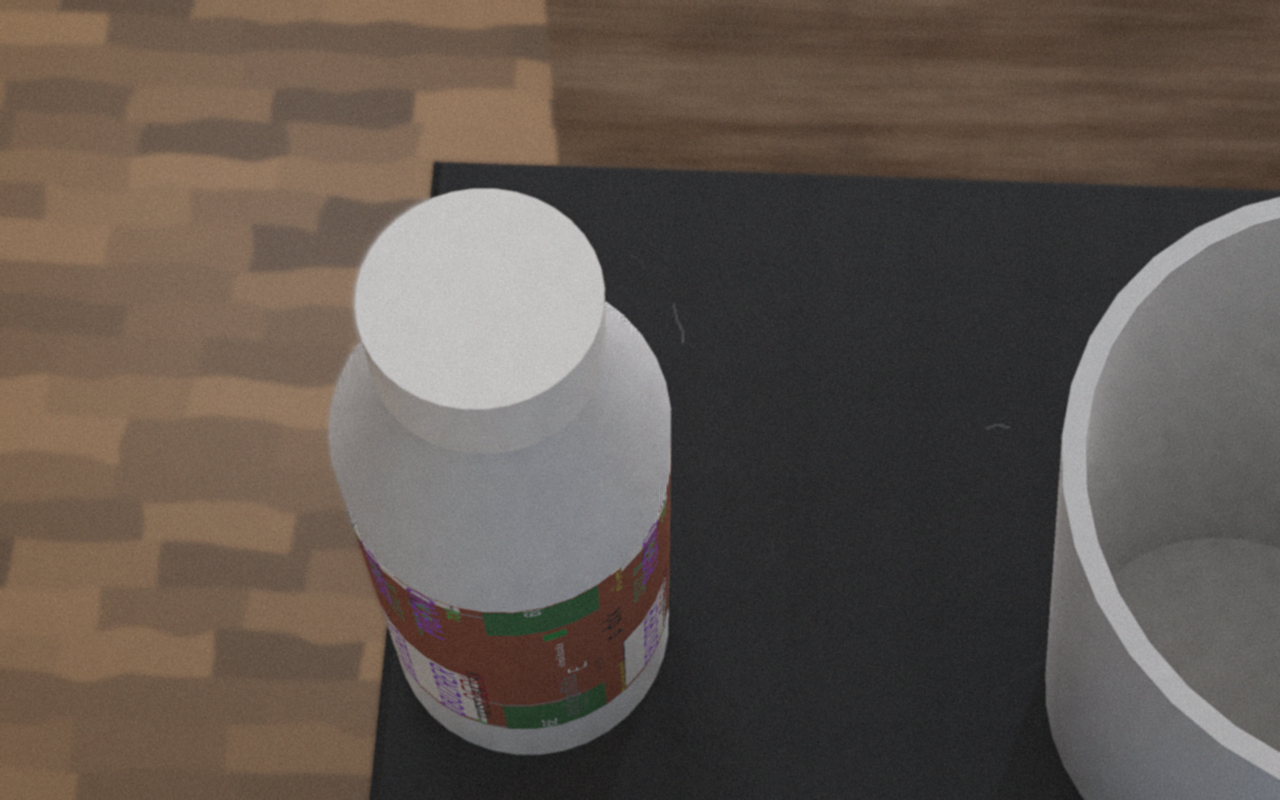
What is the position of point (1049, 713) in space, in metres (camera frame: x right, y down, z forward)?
(0.068, 0.052, 0.349)

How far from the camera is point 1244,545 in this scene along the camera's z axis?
1.183 ft

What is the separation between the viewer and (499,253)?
0.256 metres

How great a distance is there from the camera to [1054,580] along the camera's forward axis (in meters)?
0.306

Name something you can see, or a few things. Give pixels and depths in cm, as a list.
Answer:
- bottle (507, 472): 26.4 cm

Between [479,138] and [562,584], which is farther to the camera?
[479,138]

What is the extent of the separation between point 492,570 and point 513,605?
0.011 m

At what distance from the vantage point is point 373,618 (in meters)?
1.227

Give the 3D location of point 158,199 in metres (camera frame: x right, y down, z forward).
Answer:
(-0.307, -0.128, 1.349)

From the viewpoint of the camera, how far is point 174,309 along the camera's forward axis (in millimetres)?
1315

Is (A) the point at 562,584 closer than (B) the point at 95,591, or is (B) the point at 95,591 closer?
(A) the point at 562,584

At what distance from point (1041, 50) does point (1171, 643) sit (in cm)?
48.4

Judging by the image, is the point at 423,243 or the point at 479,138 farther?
the point at 479,138

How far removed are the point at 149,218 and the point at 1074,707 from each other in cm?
110.8

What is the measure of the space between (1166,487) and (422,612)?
0.125 m

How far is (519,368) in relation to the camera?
0.819 feet

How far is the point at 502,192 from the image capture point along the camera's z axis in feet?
0.853

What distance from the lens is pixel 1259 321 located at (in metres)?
0.307
